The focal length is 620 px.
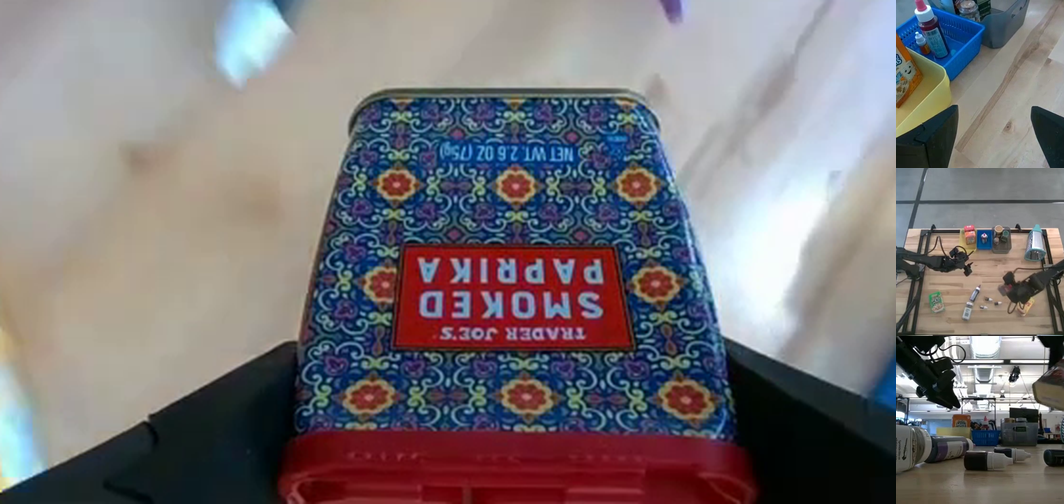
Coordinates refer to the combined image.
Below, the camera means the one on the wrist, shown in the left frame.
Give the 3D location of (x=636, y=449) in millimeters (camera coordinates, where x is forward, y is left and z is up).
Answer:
(81, -25, -26)

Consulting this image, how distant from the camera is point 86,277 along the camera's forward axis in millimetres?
201

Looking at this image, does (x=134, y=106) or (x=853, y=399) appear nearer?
(x=853, y=399)

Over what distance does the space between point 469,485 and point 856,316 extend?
364mm

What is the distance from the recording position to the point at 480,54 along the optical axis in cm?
24.5

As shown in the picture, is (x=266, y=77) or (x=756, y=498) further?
(x=266, y=77)

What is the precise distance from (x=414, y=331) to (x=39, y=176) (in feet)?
0.522

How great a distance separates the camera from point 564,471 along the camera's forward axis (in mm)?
80

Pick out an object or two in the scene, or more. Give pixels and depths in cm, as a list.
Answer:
- patterned smoked paprika tin (508, 271): 10.2 cm

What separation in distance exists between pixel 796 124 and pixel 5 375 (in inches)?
13.92

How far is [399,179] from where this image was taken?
11.5cm

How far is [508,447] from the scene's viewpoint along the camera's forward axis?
81mm

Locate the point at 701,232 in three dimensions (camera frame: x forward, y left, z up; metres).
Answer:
(0.302, -0.124, 0.009)

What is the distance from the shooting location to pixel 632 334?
94mm

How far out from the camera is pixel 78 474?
2.46 inches

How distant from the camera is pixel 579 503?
0.083 meters

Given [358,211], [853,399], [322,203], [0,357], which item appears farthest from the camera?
[322,203]

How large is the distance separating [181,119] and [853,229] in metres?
0.348
